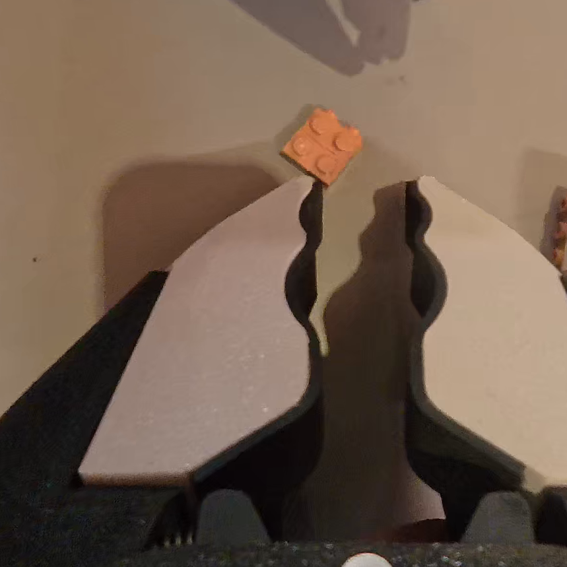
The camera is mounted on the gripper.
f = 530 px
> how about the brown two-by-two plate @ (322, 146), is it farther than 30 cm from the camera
No
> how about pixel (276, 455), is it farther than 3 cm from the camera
Yes
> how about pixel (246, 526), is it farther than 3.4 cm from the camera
Yes
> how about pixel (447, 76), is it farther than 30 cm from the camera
No
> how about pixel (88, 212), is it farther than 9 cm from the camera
Yes
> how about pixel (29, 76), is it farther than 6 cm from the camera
Yes
